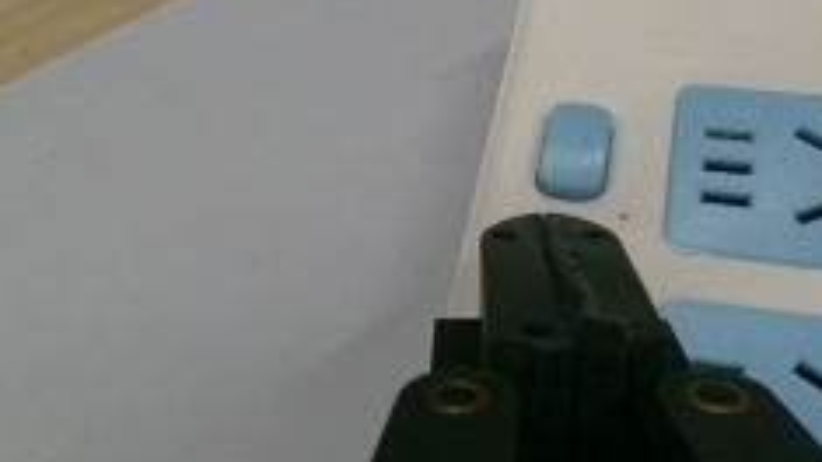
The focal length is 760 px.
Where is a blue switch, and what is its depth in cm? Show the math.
Pixel: (578, 152)
Opposite edges: (539, 147), (608, 157)
Apparent size = √((608 − 539)² + (157 − 147)²) = 70 px
True size ≈ 1.2 cm
Depth = focal length × true size / apparent size = 760 × 1.2 / 70 = 13.0 cm
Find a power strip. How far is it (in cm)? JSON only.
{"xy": [725, 50], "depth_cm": 13.8}
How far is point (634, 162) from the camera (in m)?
0.129
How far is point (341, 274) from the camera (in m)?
0.157
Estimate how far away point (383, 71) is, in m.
0.183
